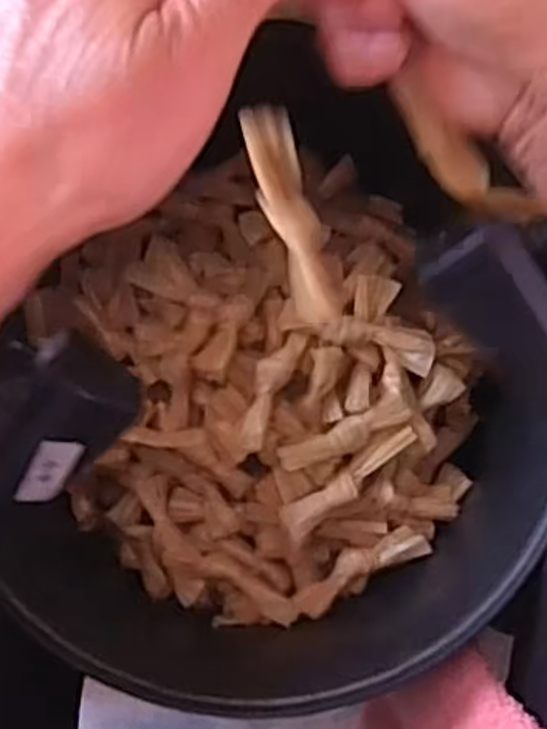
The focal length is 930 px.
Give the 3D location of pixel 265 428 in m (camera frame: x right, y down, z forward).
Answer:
(-0.004, 0.034, 0.499)

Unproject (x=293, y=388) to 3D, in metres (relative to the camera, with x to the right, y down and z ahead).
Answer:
(0.011, 0.013, 0.518)

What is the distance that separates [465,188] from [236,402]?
9.37 inches

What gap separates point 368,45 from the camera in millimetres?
265

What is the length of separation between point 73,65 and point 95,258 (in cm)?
37.6

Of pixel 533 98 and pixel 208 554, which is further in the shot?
pixel 208 554

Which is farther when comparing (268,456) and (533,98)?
(268,456)

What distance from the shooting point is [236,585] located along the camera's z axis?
0.525 metres

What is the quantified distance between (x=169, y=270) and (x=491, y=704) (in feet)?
0.925

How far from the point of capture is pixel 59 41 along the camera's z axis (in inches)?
8.54

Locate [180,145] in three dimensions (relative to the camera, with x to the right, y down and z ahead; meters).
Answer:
(-0.023, -0.055, 0.231)

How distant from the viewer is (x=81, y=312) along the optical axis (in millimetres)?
550

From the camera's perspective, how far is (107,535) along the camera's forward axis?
57.9 centimetres

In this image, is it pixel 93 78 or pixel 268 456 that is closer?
pixel 93 78

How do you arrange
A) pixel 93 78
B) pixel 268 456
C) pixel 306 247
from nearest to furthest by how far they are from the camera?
pixel 93 78 < pixel 306 247 < pixel 268 456

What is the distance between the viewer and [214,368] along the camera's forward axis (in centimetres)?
49.5

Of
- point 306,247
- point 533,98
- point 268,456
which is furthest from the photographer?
point 268,456

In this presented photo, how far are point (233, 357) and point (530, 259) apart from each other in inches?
10.37

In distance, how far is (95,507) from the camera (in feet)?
1.865

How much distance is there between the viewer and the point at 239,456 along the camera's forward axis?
0.507 meters

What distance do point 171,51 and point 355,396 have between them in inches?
12.41

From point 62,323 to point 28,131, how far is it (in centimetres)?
34.1

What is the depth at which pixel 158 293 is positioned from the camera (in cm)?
52.8
